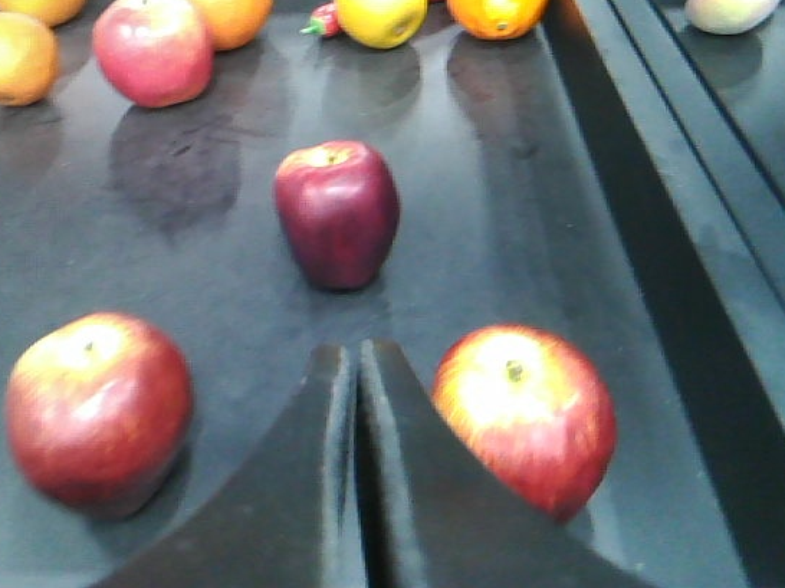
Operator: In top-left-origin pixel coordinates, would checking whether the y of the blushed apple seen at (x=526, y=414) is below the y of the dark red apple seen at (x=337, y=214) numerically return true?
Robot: No.
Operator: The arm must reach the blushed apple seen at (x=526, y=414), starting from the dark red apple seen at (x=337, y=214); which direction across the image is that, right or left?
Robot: Right.
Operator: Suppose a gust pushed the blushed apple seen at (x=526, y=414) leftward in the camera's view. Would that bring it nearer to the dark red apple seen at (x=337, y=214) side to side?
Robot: Yes.
